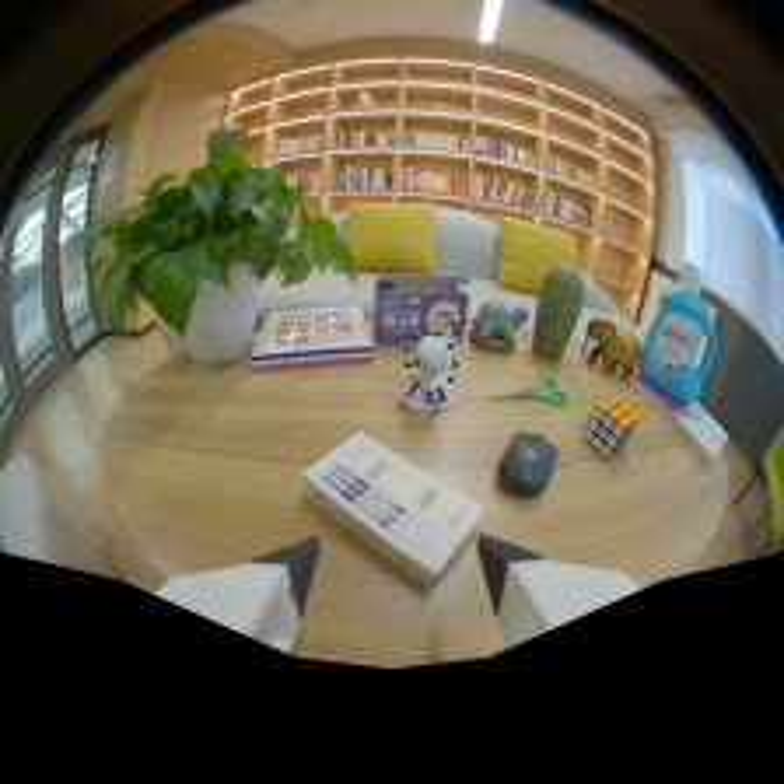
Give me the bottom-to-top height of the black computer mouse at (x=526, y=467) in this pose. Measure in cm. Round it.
It's 4 cm tall.

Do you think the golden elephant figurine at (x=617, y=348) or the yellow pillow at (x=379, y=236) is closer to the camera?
The golden elephant figurine, I think.

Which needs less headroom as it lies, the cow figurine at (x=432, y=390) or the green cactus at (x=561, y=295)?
The cow figurine is less tall.

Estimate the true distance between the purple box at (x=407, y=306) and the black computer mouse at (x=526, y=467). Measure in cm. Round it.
About 33 cm apart.

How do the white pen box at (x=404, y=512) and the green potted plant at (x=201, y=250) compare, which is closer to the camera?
Should be the white pen box.

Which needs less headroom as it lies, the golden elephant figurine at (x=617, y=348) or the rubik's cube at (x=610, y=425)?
It's the rubik's cube.

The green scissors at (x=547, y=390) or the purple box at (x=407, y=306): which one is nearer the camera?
The green scissors sits closer.

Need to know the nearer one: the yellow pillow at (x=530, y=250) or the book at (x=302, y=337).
Going with the book.

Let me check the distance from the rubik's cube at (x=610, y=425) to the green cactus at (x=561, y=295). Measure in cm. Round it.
Roughly 25 cm.

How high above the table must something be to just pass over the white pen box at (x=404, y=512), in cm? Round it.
Its top is 3 cm up.

